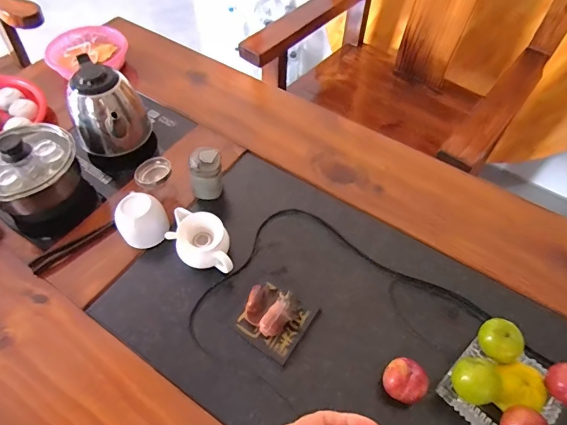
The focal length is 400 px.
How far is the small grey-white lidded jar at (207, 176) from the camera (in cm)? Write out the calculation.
Edge pixels: (203, 146), (209, 200)
Actual span ≈ 9.2 cm
Span in pixels = sqrt((209 - 203)^2 + (200 - 146)^2) = 54 px
Depth = focal length * actual span / span in pixels = 400 * 9.2 / 54 = 68.1 cm
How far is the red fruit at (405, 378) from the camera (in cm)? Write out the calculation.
Edge pixels: (405, 357), (405, 404)
Actual span ≈ 6.2 cm
Span in pixels = 404 - 357 = 47 px
Depth = focal length * actual span / span in pixels = 400 * 6.2 / 47 = 52.8 cm
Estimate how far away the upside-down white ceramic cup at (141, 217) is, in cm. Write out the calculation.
Edge pixels: (141, 192), (141, 249)
Actual span ≈ 9.1 cm
Span in pixels = 249 - 192 = 57 px
Depth = focal length * actual span / span in pixels = 400 * 9.1 / 57 = 63.9 cm
